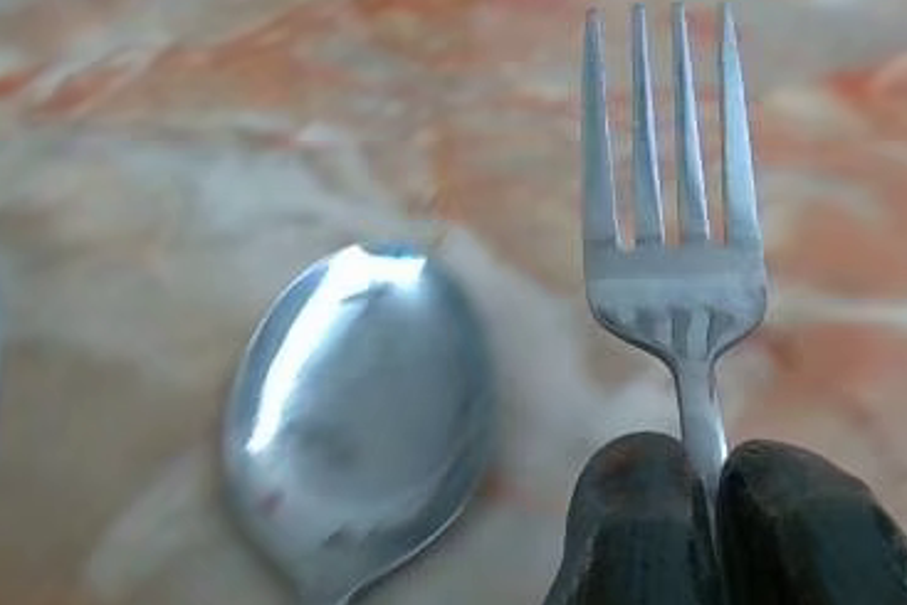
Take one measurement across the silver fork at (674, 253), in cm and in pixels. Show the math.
Real size ≈ 2.5 cm
Endpoints: (583, 262), (761, 246)
Size in the image = √((761 - 583)² + (262 - 246)²) = 179 px
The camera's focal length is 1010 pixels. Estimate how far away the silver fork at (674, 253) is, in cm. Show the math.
Depth = focal length × real size / size in the image = 1010 × 2.5 / 179 = 14.1 cm
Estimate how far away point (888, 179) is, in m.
0.22
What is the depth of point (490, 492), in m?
0.15
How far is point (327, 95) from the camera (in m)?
0.23
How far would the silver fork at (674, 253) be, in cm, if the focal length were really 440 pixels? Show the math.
Depth = focal length × real size / size in the image = 440 × 2.5 / 179 = 6.1 cm
